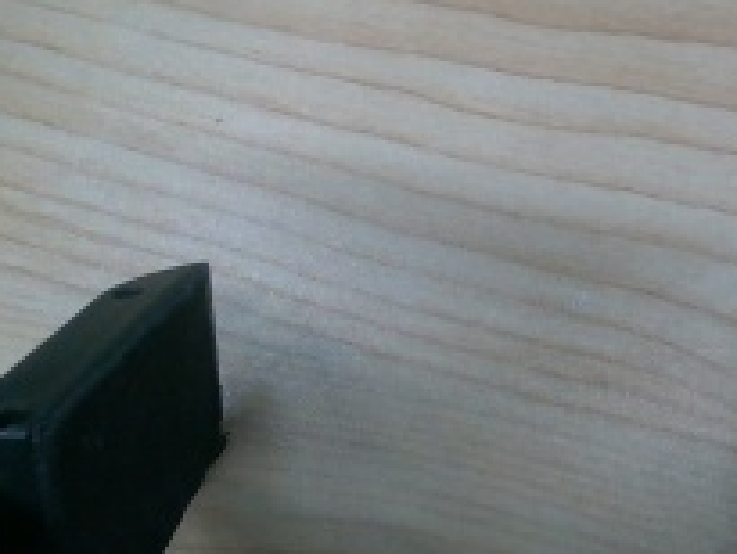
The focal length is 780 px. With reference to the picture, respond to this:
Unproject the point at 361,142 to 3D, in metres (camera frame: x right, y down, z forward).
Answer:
(-0.001, -0.021, 0.123)

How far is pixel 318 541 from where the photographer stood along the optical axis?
9.6cm

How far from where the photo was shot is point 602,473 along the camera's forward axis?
0.314 ft

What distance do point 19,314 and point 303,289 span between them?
0.04m

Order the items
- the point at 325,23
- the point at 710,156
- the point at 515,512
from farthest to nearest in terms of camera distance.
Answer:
1. the point at 325,23
2. the point at 710,156
3. the point at 515,512

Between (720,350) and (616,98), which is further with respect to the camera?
(616,98)

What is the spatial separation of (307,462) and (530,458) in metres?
0.03

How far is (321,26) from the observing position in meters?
0.14

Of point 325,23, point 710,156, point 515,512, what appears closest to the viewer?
point 515,512

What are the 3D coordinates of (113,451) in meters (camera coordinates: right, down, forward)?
(-0.021, 0.015, 0.068)

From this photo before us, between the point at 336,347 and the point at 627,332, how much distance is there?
1.56 inches

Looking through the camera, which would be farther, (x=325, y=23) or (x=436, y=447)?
(x=325, y=23)

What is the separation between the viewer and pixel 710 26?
0.417ft

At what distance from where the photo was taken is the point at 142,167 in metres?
0.12

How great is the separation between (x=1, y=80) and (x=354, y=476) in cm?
9.0

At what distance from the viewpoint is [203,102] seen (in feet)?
0.43

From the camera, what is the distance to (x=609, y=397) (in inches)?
3.93

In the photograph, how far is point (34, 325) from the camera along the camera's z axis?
11.4cm

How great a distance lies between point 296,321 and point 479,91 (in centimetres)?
4.8

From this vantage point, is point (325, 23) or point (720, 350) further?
point (325, 23)

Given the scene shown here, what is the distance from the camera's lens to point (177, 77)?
5.23 inches

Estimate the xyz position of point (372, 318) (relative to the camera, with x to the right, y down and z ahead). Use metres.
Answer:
(0.001, 0.006, 0.109)

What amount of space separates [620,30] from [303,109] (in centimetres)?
5.5
